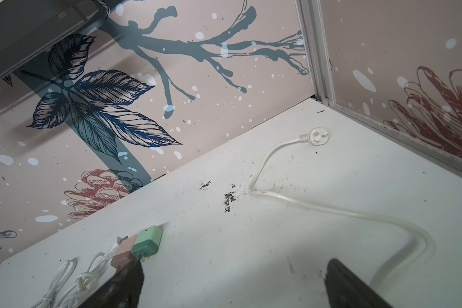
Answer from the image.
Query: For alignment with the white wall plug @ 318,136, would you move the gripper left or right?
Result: Right
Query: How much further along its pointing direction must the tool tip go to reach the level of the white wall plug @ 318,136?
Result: 27.0 cm
